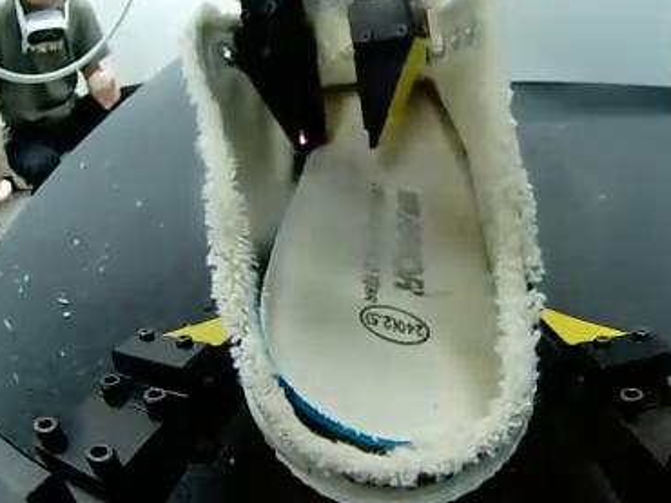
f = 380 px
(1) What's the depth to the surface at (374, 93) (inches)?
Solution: 4.5 inches
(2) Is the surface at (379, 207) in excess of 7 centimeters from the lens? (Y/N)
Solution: Y
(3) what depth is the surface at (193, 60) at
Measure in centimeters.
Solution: 10.4 centimeters
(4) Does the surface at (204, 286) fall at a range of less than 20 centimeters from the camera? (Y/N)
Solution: Y
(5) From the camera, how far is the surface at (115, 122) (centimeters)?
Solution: 30.4 centimeters
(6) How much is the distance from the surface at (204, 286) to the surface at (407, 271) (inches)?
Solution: 3.4 inches
